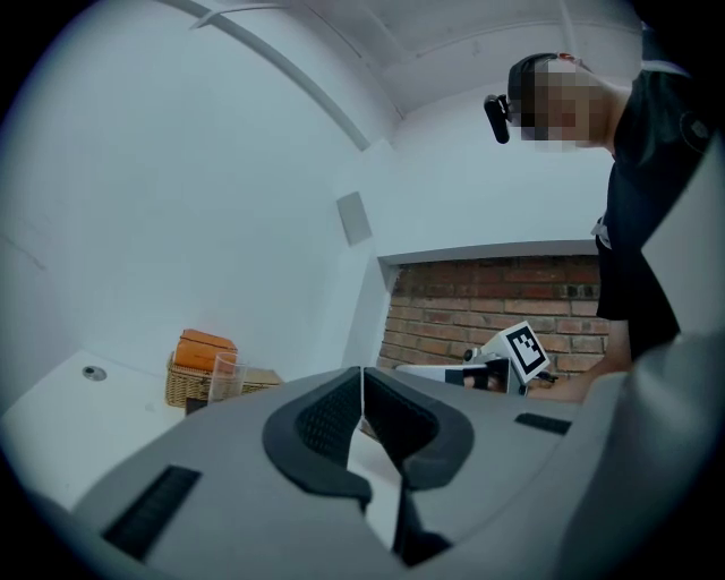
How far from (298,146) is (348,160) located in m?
0.310

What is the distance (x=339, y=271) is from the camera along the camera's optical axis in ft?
2.546

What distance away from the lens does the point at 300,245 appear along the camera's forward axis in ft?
2.079

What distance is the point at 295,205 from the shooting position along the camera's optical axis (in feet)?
1.989

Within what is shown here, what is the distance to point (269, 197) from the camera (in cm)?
52.7

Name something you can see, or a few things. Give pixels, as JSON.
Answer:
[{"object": "cup", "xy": [223, 377]}]

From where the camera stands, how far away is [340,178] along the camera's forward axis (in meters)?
0.773

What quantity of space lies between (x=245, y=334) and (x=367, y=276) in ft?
1.649

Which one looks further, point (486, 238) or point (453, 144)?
point (453, 144)

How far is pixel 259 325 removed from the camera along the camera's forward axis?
52.0 cm

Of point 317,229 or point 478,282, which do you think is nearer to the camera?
point 478,282

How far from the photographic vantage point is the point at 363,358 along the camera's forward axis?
2.251 ft

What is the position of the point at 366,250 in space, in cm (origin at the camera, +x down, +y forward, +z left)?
(-16.8, 74.3, -1.7)

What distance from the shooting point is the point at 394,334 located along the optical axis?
0.731m

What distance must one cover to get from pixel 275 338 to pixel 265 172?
606mm

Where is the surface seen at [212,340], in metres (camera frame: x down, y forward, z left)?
(0.136, 0.355, 0.395)

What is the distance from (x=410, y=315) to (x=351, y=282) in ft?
0.955

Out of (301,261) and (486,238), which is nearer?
(486,238)
